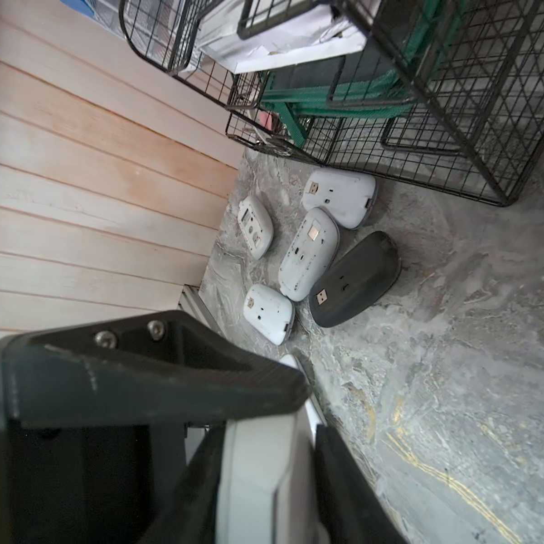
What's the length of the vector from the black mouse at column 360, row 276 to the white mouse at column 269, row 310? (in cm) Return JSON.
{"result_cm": 14.6}
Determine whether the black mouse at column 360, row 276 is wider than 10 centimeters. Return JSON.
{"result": false}
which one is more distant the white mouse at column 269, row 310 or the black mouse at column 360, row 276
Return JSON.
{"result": "white mouse"}
